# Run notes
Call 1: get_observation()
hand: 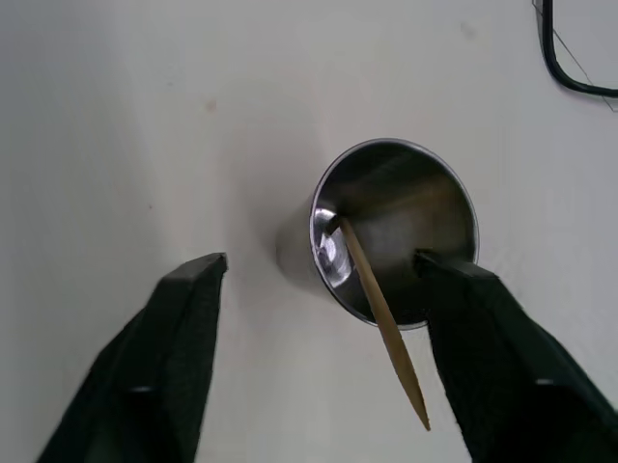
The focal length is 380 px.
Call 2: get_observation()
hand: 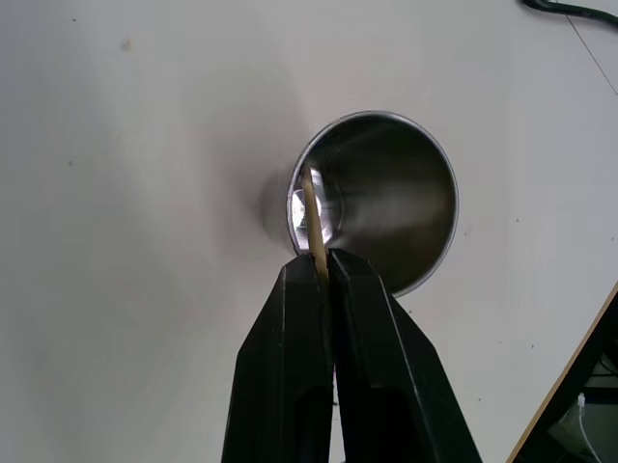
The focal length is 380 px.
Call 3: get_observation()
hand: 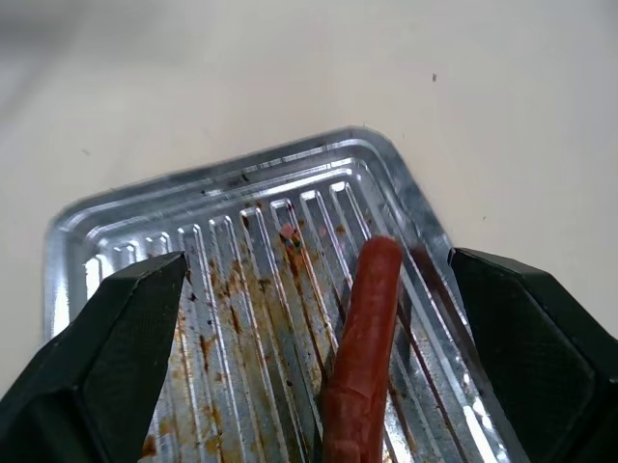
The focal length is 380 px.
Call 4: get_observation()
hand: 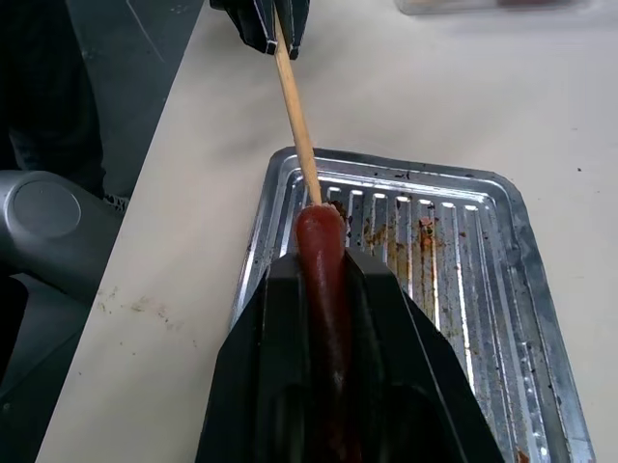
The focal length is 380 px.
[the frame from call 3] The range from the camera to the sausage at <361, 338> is 12.3 centimetres.
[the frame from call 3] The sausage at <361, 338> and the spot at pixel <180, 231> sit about 8.9 centimetres from each other.
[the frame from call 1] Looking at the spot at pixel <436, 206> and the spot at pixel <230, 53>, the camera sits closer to the spot at pixel <436, 206>.
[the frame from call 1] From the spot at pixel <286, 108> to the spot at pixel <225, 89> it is 3.6 centimetres.
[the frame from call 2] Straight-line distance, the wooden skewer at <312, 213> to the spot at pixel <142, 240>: 11.4 centimetres.
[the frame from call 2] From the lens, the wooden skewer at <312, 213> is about 11.5 centimetres away.
